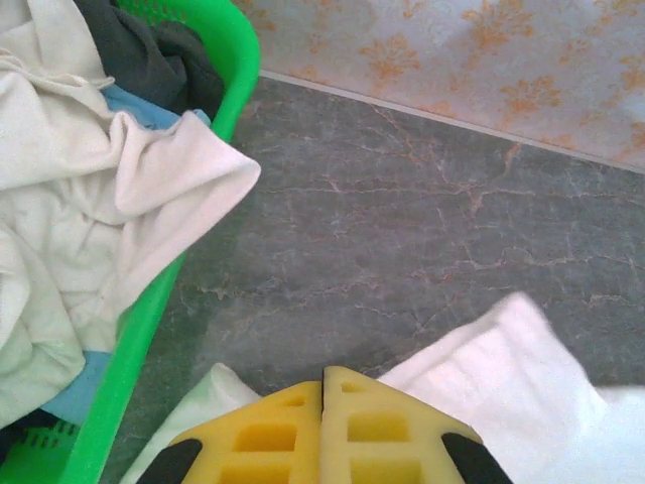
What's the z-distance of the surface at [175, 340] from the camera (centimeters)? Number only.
29.8
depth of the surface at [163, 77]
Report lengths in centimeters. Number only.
28.3
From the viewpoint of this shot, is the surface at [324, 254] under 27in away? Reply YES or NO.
YES
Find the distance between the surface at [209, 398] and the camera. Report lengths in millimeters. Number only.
279
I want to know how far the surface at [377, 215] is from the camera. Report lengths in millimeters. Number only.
357
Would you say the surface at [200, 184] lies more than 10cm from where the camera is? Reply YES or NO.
YES
